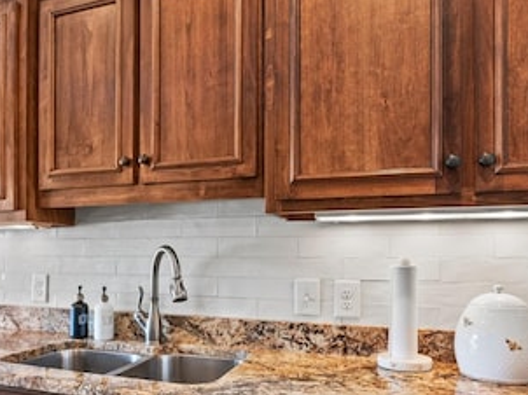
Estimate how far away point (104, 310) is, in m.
2.096
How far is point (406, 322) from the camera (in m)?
1.570
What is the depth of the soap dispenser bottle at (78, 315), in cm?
218.6
